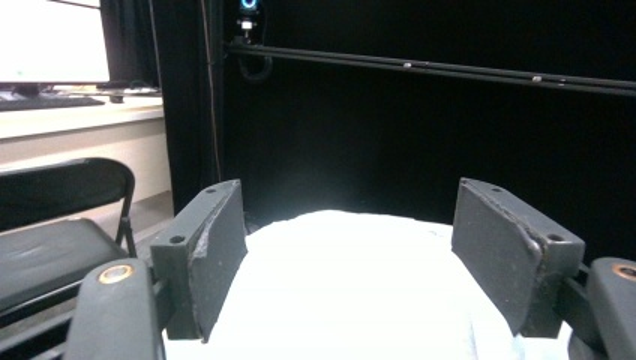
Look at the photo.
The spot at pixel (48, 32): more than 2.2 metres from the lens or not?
no

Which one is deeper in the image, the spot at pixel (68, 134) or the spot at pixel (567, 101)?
the spot at pixel (68, 134)

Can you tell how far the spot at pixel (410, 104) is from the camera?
1.26 metres

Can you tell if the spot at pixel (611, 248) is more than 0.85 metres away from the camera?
yes

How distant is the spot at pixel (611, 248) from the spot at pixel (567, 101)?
0.51 metres

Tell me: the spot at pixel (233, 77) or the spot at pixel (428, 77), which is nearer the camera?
the spot at pixel (428, 77)

